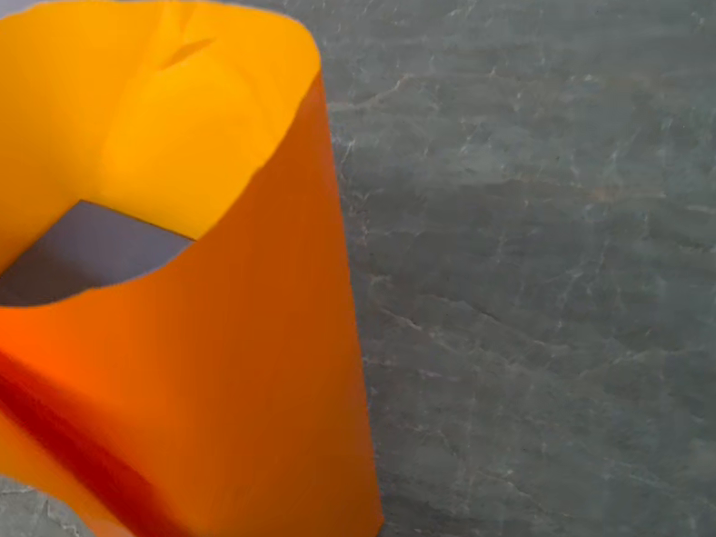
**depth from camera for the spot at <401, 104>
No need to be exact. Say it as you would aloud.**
forty-six centimetres

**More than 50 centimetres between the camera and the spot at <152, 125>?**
no

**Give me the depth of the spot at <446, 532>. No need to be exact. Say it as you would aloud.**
twenty-seven centimetres

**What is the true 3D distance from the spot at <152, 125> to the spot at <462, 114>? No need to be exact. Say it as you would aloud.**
twenty-eight centimetres

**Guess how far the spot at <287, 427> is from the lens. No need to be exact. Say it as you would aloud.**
fifteen centimetres

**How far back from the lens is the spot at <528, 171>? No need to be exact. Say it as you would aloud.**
forty centimetres

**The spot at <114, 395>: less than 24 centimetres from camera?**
yes

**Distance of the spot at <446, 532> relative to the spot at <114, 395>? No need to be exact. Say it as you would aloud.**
twenty centimetres

